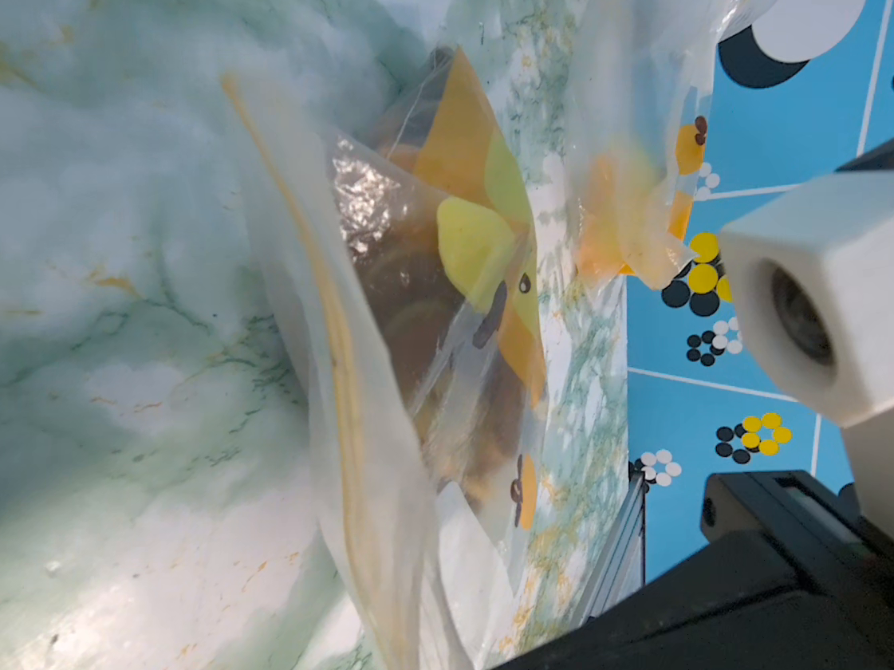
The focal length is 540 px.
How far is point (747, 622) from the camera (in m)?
0.113
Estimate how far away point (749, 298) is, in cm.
10.2
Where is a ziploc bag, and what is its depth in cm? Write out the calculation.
Pixel: (667, 1)
Edge pixels: (569, 78), (708, 124)
Apparent size = √((708 - 569)² + (124 - 78)²) = 146 px
True size ≈ 9.2 cm
Distance = focal length · true size / apparent size = 540 · 9.2 / 146 = 34.0 cm
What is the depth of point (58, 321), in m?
0.110
